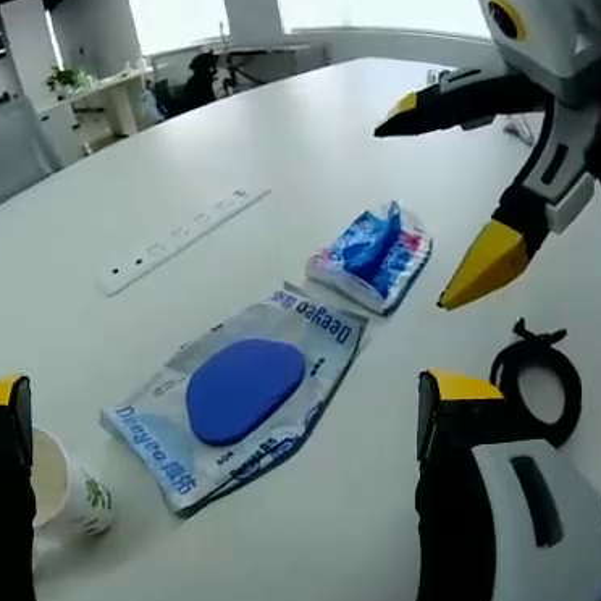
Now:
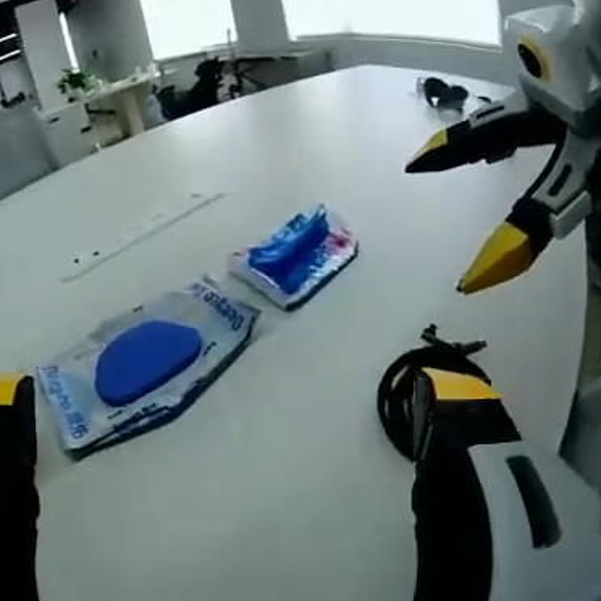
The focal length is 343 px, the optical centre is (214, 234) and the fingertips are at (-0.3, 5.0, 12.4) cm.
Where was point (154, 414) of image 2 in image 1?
[276, 450]
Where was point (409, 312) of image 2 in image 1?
[495, 308]
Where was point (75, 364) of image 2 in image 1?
[155, 401]
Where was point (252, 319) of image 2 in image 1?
[361, 329]
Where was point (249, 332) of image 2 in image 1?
[357, 343]
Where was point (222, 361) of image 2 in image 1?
[336, 379]
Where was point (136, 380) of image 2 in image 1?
[243, 414]
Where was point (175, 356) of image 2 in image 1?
[283, 379]
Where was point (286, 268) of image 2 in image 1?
[373, 271]
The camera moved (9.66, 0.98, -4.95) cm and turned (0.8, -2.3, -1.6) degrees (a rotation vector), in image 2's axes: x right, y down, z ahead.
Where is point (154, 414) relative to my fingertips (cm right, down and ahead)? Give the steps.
Same point in image 1: (276, 450)
Lens distortion: too large to triangulate
Depth ≈ 25.2 cm
Right of the camera ≈ -5.0 cm
Down from the camera ≈ 14.8 cm
From the fingertips = (right, down, depth) − fingertips = (-5.0, 14.8, 25.2) − (-0.3, 5.0, 12.4) = (-4.7, 9.8, 12.8) cm
Between the fingers? no
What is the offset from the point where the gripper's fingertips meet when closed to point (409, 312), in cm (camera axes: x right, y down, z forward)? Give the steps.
Same point in image 1: (495, 308)
Lens distortion: too large to triangulate
Depth ≈ 29.2 cm
Right of the camera ≈ 19.2 cm
Down from the camera ≈ 7.7 cm
From the fingertips = (right, down, depth) − fingertips = (19.2, 7.7, 29.2) − (-0.3, 5.0, 12.4) = (19.5, 2.7, 16.8) cm
Between the fingers? no
